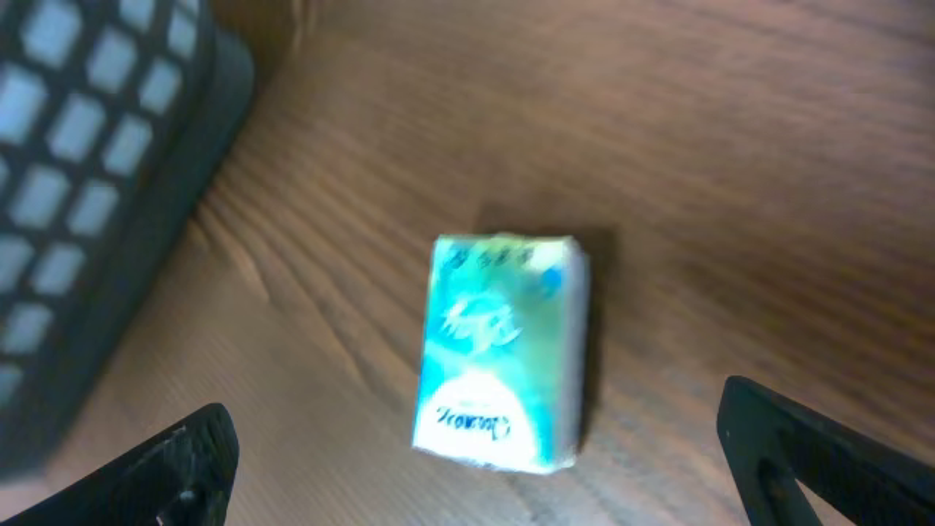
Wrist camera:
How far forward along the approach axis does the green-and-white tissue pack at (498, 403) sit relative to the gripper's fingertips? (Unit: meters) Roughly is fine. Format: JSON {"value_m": 0.05}
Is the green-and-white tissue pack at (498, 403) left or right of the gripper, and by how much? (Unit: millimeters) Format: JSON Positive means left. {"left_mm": -11}
